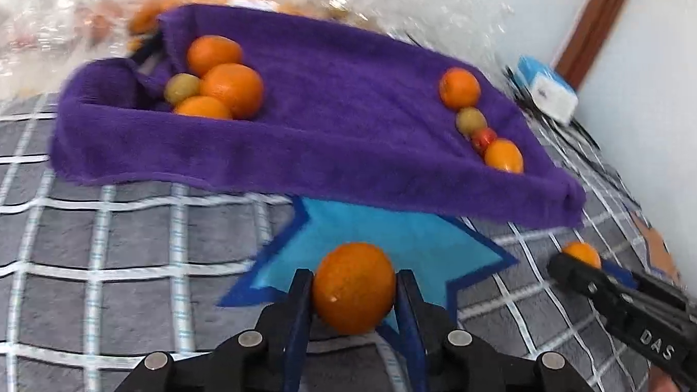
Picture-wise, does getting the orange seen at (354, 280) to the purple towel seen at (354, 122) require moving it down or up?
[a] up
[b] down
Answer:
a
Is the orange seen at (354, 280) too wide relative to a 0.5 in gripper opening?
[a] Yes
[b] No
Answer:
a
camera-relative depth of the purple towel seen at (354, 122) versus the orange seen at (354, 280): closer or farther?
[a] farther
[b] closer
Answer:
a
